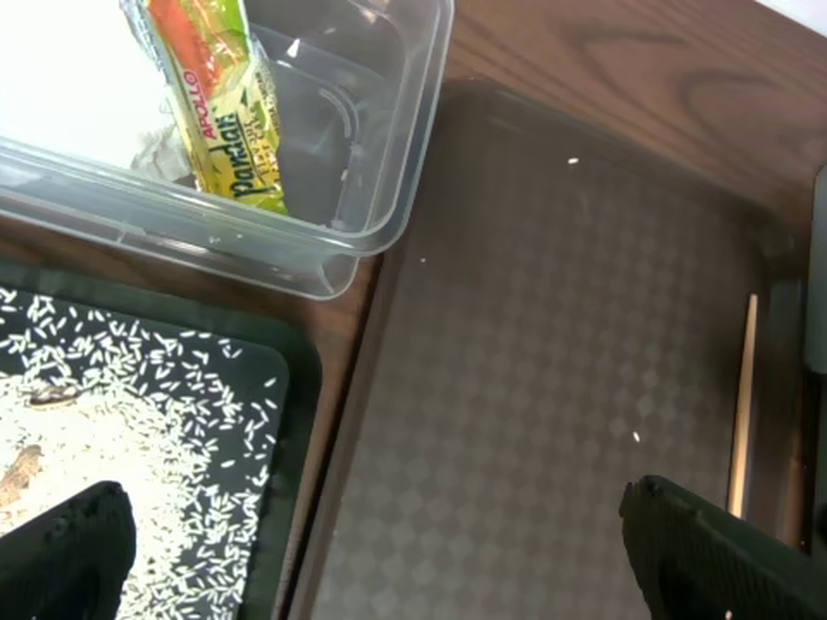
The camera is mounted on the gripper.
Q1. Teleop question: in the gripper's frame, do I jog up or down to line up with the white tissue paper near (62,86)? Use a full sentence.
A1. To aim directly at the white tissue paper near (62,86), the end effector must shift, in its own frame, up.

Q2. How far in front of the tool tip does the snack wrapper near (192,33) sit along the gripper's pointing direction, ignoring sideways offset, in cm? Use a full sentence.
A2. Along the tool axis, the snack wrapper near (192,33) sits beyond the tool tip by 21.5 cm.

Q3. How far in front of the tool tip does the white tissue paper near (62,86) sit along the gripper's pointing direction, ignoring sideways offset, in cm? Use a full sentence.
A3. Along the tool axis, the white tissue paper near (62,86) sits beyond the tool tip by 22.1 cm.

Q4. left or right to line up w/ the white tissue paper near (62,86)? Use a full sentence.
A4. Relative to my fingers, the white tissue paper near (62,86) is on my left.

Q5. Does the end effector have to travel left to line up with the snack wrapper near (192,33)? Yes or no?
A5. Yes.

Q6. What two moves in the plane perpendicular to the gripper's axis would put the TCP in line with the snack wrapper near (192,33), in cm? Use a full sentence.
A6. The in-plane displacement from the gripper axis to the snack wrapper near (192,33) amounts to 8.4 cm left and 7.4 cm up.

